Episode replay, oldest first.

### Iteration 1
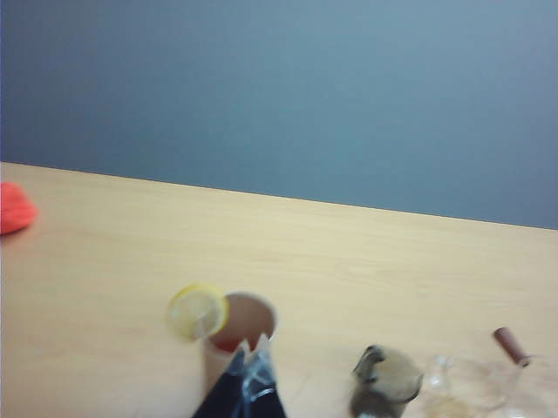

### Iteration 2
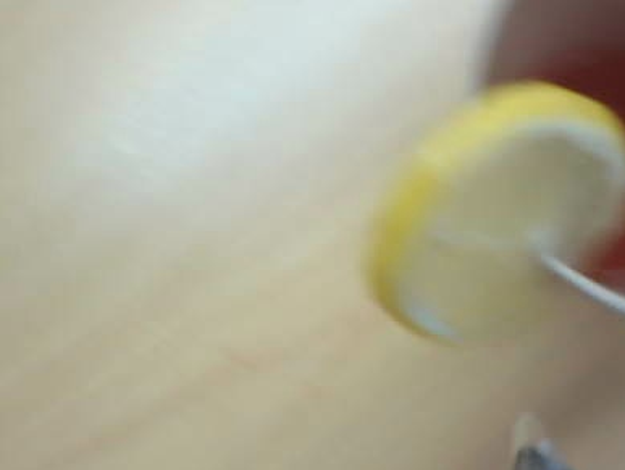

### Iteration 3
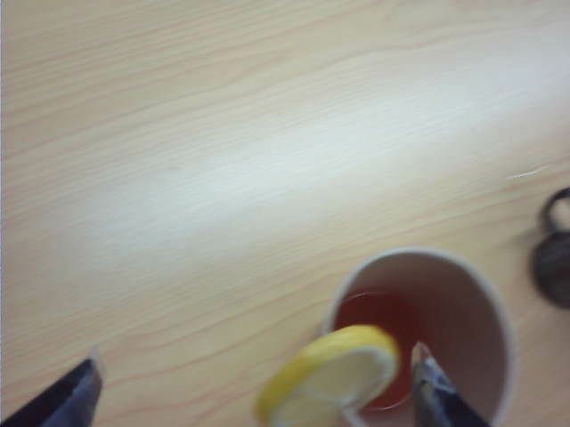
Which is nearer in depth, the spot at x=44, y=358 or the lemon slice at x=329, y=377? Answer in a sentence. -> The lemon slice at x=329, y=377 is in front.
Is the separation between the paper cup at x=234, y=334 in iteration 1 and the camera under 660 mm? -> yes
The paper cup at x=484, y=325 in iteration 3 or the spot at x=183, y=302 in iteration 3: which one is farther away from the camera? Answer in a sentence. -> I think the spot at x=183, y=302 in iteration 3.
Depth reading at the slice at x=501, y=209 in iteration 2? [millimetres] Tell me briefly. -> 119 mm, roughly.
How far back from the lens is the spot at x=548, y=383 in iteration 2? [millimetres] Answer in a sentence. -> The depth is 218 mm.
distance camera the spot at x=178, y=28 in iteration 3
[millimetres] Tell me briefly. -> About 295 mm.
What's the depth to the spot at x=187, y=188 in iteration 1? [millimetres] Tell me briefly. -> About 739 mm from the camera.
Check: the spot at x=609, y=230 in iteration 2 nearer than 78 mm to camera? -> no
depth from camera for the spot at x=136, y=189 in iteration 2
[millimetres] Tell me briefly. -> Around 245 mm.
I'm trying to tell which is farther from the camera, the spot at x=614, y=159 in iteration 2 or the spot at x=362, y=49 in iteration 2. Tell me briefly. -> The spot at x=362, y=49 in iteration 2, by depth.
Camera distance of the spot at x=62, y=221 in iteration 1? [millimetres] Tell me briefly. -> 608 mm from the camera.
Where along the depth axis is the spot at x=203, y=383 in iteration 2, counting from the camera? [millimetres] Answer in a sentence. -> It's 236 mm away.
